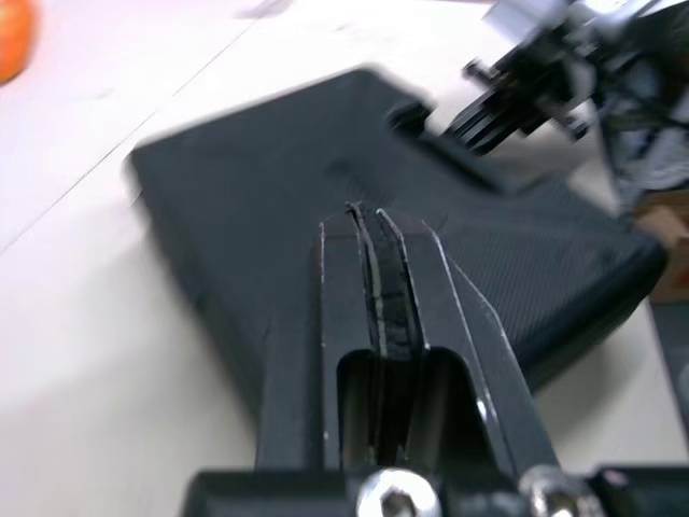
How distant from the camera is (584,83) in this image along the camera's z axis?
0.825 ft

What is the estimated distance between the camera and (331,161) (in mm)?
217

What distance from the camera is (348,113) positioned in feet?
0.81

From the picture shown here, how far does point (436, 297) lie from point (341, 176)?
15.4 cm

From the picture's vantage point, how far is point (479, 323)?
0.06m

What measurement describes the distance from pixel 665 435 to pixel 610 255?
3.14 inches

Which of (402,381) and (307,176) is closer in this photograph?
(402,381)

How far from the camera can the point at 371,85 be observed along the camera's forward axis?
0.26 m

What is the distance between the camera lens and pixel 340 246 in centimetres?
7.0

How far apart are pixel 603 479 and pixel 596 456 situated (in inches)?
5.67

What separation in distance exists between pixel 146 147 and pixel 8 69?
318 mm

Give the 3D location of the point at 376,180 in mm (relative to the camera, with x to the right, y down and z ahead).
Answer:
(15, -37, 206)

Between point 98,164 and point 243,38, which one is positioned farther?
point 243,38

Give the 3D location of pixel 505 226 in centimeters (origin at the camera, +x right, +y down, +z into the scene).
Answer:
(6.7, -1.2, 17.5)

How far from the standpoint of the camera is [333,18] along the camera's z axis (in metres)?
0.51

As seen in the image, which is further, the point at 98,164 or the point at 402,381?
the point at 98,164

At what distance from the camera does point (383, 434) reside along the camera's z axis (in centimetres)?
6.4
